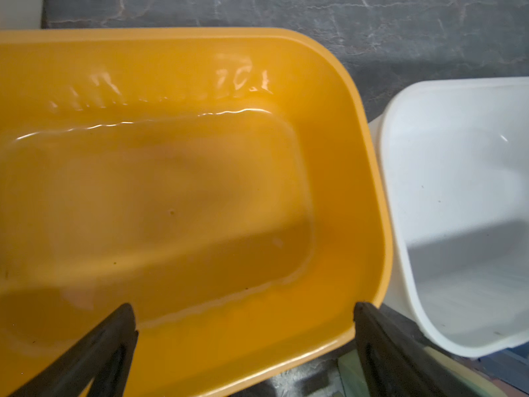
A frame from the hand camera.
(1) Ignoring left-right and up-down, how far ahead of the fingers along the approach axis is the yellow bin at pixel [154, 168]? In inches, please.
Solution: 3 inches from the fingertips.
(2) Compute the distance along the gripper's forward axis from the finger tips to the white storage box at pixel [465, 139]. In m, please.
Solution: 0.17 meters in the pointing direction.
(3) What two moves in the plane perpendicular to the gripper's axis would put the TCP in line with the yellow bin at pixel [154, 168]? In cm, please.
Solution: Go 6 centimeters left and 3 centimeters up.
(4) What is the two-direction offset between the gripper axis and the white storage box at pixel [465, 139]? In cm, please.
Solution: It's 24 centimeters right and 3 centimeters up.
